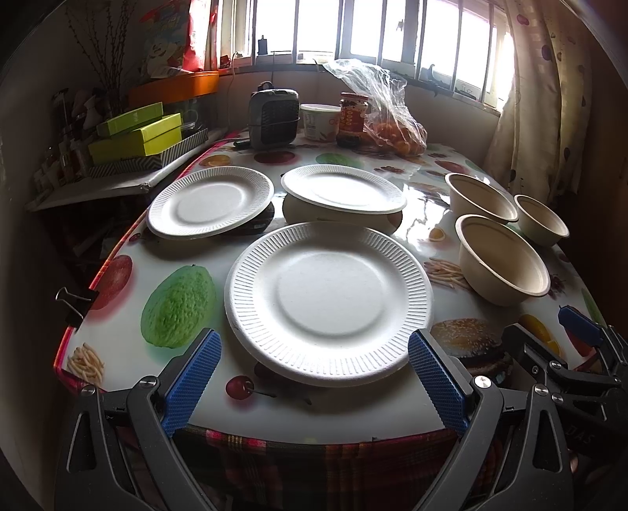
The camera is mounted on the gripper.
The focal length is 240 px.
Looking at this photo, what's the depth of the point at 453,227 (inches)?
11.7 in
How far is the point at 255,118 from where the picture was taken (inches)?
16.4 in
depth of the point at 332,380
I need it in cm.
13.7 cm
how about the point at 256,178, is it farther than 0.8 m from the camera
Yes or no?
no
